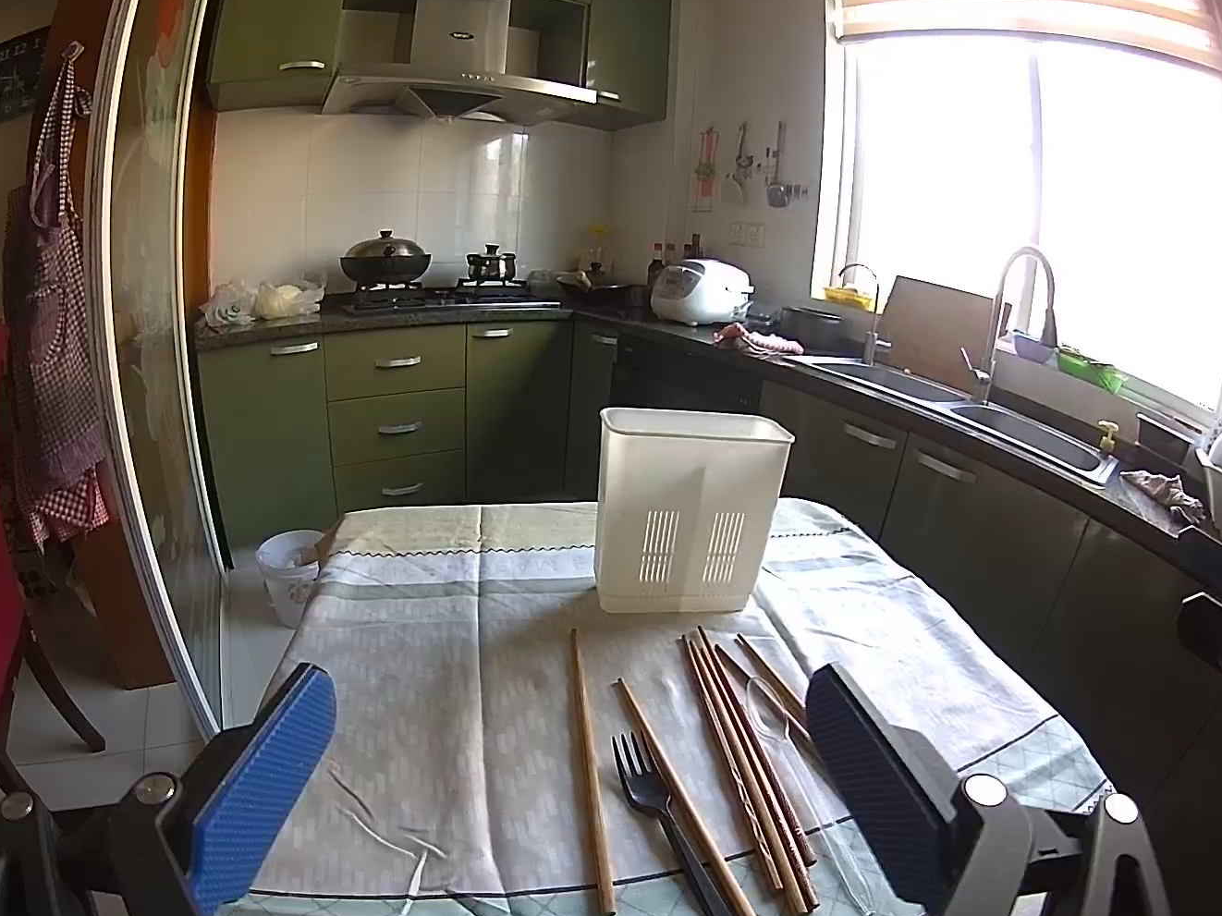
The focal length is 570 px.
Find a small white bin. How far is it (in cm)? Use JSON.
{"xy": [689, 484], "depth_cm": 41.1}
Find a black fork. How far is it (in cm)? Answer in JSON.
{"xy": [642, 780], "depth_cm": 30.6}
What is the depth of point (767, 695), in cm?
37.7
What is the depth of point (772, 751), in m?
0.330
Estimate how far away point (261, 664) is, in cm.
131.5
